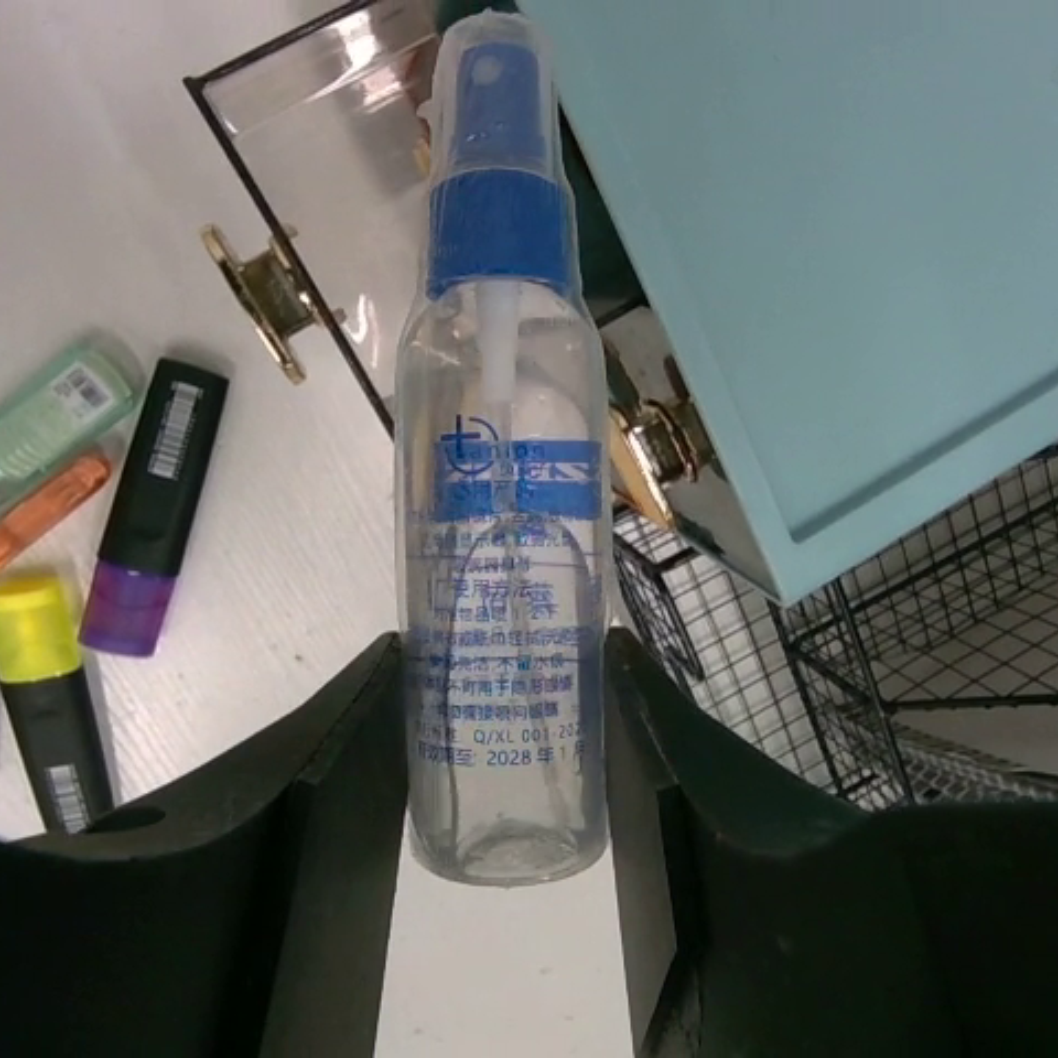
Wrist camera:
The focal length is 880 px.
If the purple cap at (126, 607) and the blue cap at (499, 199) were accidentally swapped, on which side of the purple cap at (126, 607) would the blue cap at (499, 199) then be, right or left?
left
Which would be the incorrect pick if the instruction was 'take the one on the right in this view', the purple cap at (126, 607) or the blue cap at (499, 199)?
the purple cap
